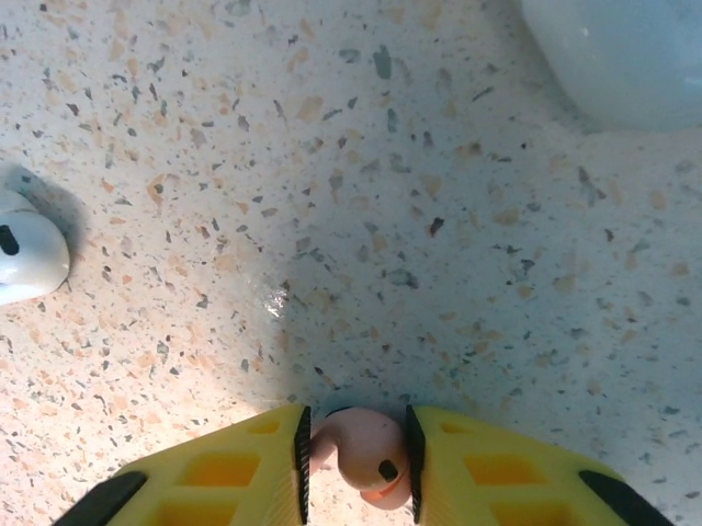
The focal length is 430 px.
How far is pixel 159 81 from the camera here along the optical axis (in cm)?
8.1

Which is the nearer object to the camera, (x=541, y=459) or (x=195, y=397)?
(x=541, y=459)

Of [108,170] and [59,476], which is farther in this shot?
[59,476]

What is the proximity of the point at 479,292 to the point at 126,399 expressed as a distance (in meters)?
0.091

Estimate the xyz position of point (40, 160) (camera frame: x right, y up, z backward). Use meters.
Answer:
(-0.067, 0.023, -0.092)

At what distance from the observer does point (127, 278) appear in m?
0.097

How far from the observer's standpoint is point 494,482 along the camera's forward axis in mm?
69

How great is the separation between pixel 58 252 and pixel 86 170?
19 millimetres

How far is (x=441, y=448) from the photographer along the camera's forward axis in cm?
6.9

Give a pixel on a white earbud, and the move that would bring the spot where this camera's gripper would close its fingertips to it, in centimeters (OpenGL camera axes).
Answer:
(29,258), offset (-6.7, 3.6, 0.7)

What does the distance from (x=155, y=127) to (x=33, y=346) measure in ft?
0.228

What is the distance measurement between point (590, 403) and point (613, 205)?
39mm

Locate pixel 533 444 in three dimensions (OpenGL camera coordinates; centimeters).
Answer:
(3.0, -2.9, -7.0)

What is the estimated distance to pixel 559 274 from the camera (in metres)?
0.077

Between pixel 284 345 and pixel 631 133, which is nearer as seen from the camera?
pixel 631 133

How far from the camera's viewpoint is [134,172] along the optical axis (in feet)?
0.289

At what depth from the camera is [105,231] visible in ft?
0.308

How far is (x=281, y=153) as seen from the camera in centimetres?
8.1
